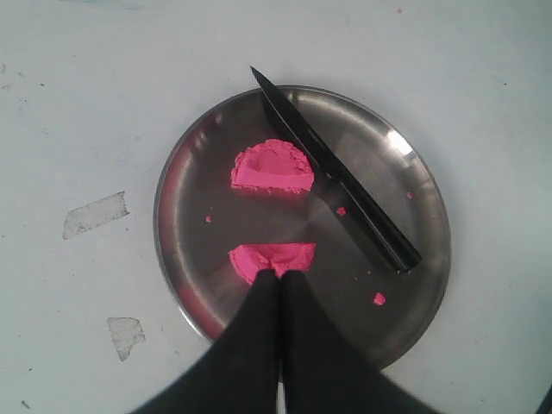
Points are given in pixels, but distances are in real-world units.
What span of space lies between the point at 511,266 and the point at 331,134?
21.3 centimetres

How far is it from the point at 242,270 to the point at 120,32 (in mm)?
252

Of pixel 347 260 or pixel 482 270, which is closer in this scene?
pixel 347 260

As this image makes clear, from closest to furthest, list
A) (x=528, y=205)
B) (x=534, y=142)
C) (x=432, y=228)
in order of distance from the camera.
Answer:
(x=432, y=228)
(x=528, y=205)
(x=534, y=142)

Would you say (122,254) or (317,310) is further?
(122,254)

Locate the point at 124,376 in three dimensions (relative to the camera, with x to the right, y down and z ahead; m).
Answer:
(-0.106, 0.133, 0.302)

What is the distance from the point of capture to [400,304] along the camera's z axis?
0.366 m

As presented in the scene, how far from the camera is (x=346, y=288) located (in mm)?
363

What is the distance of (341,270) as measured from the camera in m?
0.367

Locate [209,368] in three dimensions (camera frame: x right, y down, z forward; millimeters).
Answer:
(-11, 30, 71)

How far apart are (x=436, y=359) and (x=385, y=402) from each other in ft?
1.118

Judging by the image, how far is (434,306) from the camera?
0.360 metres

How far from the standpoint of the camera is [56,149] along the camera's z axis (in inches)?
13.74

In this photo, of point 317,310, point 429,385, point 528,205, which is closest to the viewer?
point 317,310

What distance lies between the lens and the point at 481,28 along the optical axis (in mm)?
522

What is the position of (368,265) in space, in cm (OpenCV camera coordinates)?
(8.2, 6.8, 37.4)

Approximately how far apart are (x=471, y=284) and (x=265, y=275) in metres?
0.342

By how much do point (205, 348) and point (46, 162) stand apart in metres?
0.194

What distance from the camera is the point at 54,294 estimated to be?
31.0 cm

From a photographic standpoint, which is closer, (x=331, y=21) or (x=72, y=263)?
(x=72, y=263)

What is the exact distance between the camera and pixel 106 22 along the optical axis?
0.403m

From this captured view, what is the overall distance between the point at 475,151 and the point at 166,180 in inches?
12.50

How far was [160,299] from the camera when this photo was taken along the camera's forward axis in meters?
0.326
